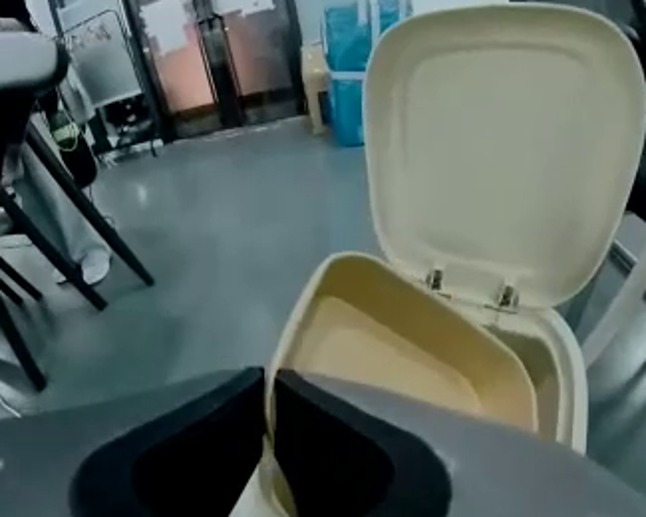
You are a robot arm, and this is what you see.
### In this picture, how far from the camera is the surface at [366, 223]? (Unit: millimeters) No need to be exact.
roughly 1195mm

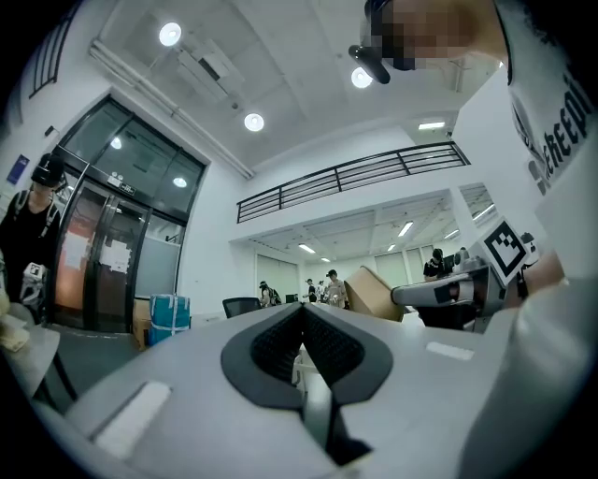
### In this picture, how far from the camera is the surface at [202, 168]? (Unit: millimeters) No need to be exact.
roughly 3387mm

